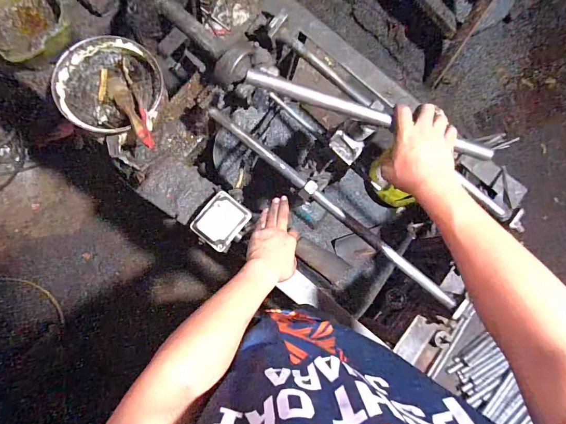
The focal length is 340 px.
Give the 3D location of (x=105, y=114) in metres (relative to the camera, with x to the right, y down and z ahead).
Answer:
(-0.314, -0.172, 0.588)

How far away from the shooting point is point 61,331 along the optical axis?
3.884ft

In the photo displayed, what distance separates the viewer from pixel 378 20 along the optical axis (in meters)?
1.474

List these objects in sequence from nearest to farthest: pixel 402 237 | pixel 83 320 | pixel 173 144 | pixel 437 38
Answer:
pixel 173 144 < pixel 402 237 < pixel 83 320 < pixel 437 38

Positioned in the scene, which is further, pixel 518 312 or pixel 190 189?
pixel 190 189

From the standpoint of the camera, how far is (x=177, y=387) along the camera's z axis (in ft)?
1.069

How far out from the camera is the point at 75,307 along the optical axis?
1.206m

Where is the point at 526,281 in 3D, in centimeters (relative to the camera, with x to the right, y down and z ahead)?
(23.4, 6.7, 33.1)

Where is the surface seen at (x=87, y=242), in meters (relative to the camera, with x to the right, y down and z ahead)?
(-0.743, 0.117, 1.262)

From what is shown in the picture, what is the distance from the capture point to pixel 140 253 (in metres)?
1.287

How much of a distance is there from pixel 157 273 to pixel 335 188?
754 mm

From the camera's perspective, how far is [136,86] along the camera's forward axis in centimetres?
59.8

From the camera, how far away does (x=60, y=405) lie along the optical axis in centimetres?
108.6

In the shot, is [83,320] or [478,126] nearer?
[83,320]

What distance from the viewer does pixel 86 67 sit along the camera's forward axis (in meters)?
0.593

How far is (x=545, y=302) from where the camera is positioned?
314 mm

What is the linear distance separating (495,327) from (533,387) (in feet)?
0.181

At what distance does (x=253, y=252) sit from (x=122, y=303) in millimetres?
941

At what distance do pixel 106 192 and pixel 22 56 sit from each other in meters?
0.774

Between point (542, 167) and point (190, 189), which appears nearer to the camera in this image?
point (190, 189)

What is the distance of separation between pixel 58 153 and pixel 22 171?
0.141 meters

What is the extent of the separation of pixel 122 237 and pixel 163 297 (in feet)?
0.924

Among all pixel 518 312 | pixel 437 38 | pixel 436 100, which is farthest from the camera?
pixel 436 100
